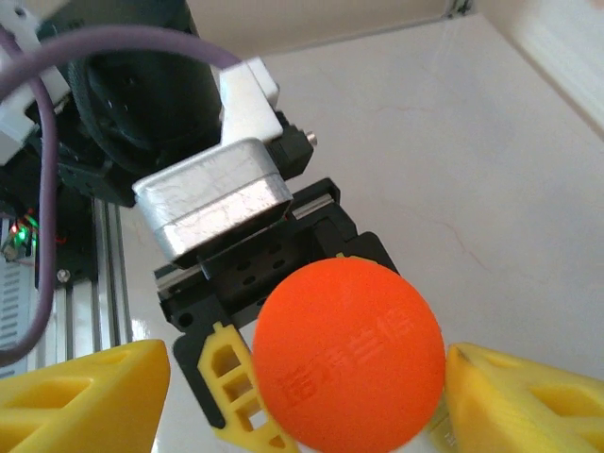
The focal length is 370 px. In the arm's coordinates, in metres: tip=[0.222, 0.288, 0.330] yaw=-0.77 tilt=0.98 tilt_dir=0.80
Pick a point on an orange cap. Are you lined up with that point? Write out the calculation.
Orange cap: at (349, 348)
Where the gripper would land if lowered straight down: (305, 359)
Error right in the picture ≈ 0.011 m
Error up in the picture ≈ 0.002 m
Picture right, in the arm's axes = (cos(yaw), sin(yaw)) = (cos(-0.77), sin(-0.77)) = (0.718, -0.696)
Picture up, in the arm's axes = (-sin(yaw), cos(yaw)) = (0.696, 0.718)
Move = error right × picture right + error up × picture up = 0.011 × (0.718, -0.696) + 0.002 × (0.696, 0.718) = (0.009, -0.006) m
New position = tip + move = (0.222, 0.288) + (0.009, -0.006) = (0.231, 0.282) m
Distance to move = √(0.009² + (-0.006)²) = 0.011 m
Lined up (within 0.02 m)? 0.011 < 0.02, so yes
